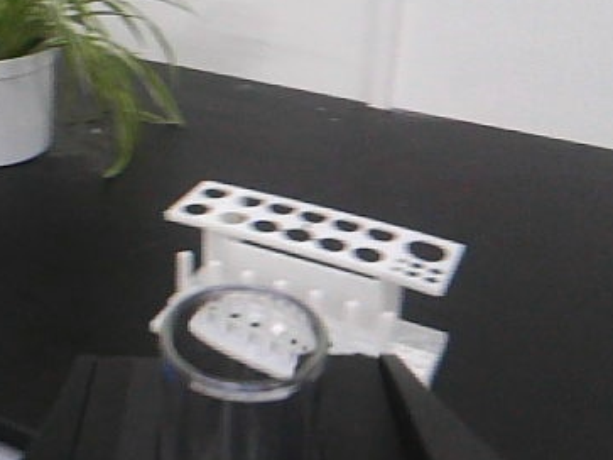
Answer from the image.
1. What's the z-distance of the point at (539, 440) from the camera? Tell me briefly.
It's 609 millimetres away.
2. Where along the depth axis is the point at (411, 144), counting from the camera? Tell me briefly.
I'd say 1056 millimetres.
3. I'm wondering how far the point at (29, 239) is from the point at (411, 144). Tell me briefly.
Approximately 492 millimetres.
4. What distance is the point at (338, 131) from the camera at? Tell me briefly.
It's about 1078 millimetres away.
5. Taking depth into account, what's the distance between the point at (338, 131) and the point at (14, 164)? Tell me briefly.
Somewhere around 407 millimetres.
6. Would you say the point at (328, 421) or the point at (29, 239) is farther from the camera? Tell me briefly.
The point at (29, 239), it's more distant.
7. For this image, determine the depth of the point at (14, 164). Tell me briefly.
924 millimetres from the camera.
